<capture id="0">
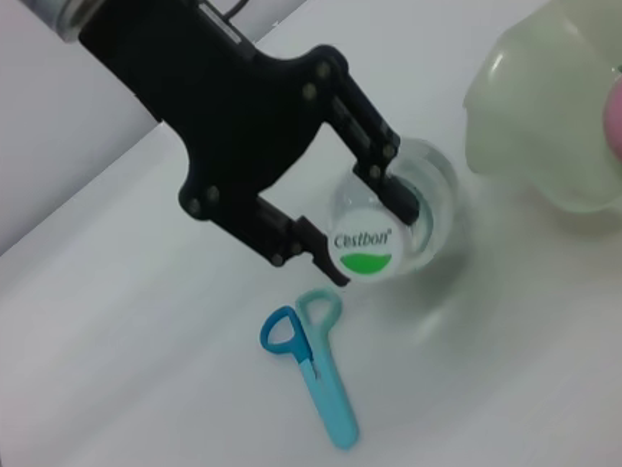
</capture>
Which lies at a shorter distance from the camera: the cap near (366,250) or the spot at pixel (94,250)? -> the cap near (366,250)
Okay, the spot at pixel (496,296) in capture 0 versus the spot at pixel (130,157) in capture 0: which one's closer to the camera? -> the spot at pixel (496,296) in capture 0
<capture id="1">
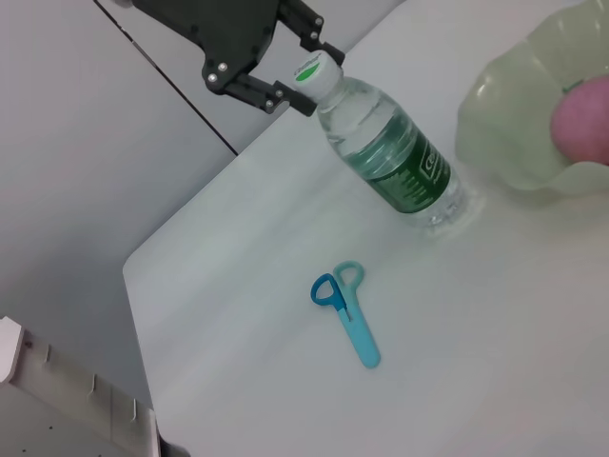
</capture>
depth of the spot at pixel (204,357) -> 56.6 cm
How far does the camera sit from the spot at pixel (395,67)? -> 74.2 cm
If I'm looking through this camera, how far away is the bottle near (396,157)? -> 41.4 cm
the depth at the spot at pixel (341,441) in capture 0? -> 43.0 cm
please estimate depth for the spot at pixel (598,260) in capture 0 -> 42.6 cm
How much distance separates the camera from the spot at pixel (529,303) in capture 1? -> 38.4 cm
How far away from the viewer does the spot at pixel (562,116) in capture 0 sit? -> 48.7 cm
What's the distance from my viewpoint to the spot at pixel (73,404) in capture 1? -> 149.1 cm
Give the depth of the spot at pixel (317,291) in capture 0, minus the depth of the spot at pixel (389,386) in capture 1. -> 12.0 cm
